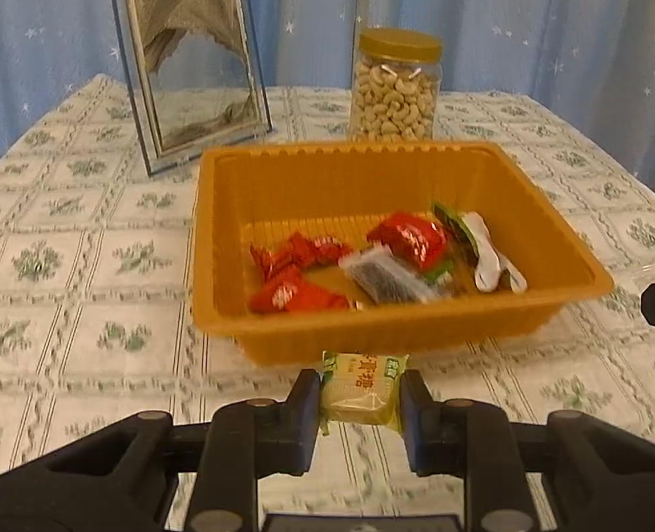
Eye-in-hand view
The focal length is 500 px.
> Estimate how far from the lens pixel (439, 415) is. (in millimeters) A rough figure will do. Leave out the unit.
103
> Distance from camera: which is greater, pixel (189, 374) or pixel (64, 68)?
pixel (64, 68)
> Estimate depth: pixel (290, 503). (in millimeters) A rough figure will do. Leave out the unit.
242
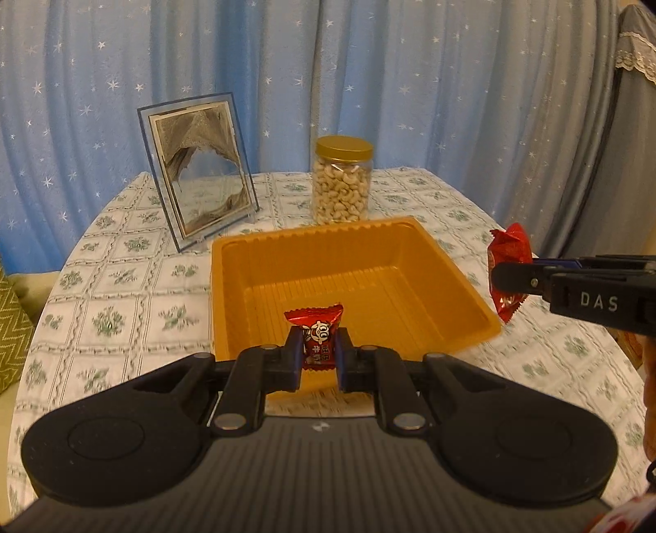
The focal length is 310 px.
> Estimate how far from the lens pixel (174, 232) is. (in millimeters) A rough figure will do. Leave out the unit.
410
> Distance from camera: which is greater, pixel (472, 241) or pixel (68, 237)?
pixel (68, 237)
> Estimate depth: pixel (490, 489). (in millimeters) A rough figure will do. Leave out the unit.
36
